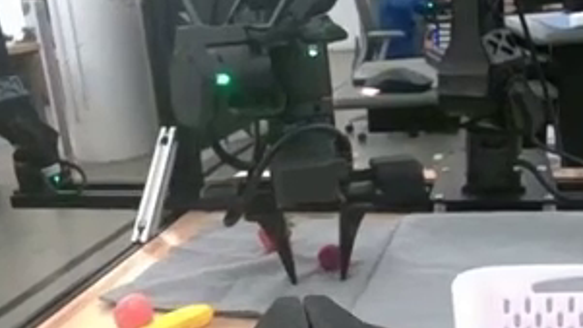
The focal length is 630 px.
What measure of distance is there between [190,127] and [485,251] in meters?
0.285

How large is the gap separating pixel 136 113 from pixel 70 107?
1.313 feet

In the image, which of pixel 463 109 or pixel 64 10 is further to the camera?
pixel 64 10

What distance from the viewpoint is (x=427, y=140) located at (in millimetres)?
1038

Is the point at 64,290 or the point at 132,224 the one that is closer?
the point at 64,290

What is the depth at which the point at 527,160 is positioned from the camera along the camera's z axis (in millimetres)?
764

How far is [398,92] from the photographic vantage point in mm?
1086

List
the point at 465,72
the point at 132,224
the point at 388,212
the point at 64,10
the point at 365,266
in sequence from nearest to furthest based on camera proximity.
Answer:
the point at 365,266, the point at 465,72, the point at 388,212, the point at 132,224, the point at 64,10

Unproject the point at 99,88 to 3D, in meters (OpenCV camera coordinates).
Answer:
(-1.171, -0.457, 3.795)

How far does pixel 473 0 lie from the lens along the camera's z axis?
60.9cm

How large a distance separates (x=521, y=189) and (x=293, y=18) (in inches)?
13.36

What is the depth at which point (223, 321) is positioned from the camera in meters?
0.496

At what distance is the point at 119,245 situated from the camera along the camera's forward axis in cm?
67.8

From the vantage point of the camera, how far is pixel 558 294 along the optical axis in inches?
13.65

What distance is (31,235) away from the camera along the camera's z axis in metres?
3.226

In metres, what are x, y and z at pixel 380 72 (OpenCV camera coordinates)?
(0.158, -0.162, 1.168)

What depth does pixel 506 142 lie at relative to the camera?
669 mm

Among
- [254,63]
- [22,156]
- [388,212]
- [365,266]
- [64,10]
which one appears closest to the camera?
[254,63]

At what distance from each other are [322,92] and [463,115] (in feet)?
0.715

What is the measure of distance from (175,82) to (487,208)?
0.360 metres

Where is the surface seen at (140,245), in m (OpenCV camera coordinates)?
(-0.167, 0.090, 0.678)

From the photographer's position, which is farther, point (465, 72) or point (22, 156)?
point (22, 156)

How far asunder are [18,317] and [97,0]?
348.7 centimetres
